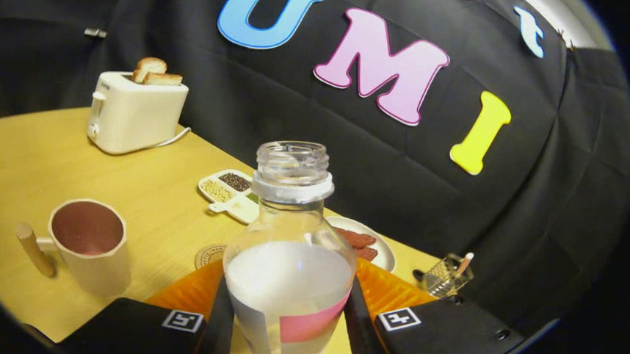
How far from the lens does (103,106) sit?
0.293m

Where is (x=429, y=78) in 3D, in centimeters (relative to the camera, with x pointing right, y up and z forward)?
(34.2, 31.6, 58.5)

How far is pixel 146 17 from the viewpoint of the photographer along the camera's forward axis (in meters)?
0.532

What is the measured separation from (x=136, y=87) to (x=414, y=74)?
687mm

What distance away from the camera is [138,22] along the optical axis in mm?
536

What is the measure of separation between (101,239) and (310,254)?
239 millimetres

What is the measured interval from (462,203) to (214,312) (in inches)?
32.93

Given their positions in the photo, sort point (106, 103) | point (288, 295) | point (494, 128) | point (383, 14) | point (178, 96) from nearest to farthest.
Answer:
point (288, 295)
point (106, 103)
point (178, 96)
point (383, 14)
point (494, 128)

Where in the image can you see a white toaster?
(134, 112)

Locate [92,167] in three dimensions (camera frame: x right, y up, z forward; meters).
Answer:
(-0.399, 0.007, 0.296)

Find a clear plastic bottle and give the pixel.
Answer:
[290,250]

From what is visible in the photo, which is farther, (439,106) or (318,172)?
(439,106)

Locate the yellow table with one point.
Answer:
[7,162]

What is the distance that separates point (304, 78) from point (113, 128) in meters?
0.500

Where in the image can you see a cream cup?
[89,243]

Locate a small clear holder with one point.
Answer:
[446, 275]

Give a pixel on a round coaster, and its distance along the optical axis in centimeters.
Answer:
(208, 255), 28.7 centimeters

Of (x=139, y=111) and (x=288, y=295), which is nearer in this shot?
(x=288, y=295)

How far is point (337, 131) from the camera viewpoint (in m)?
0.657

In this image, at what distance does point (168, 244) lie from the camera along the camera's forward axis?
0.274 metres

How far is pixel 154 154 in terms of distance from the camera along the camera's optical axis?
0.448 meters

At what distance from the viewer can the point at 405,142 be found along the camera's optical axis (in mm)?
655

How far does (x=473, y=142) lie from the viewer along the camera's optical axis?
2.098 ft
